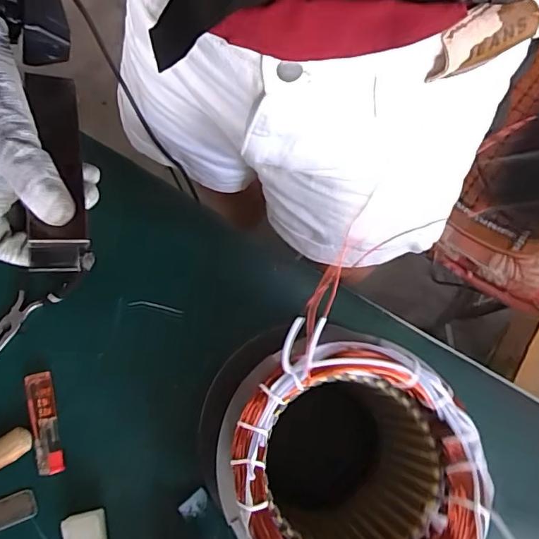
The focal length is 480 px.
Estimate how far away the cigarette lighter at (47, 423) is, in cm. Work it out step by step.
Endpoints: (35, 373), (51, 475)
True size ≈ 9.1 cm
Size in the image = √((51 - 35)² + (475 - 373)²) = 103 px
Distance = focal length · true size / size in the image = 480 · 9.1 / 103 = 42.4 cm
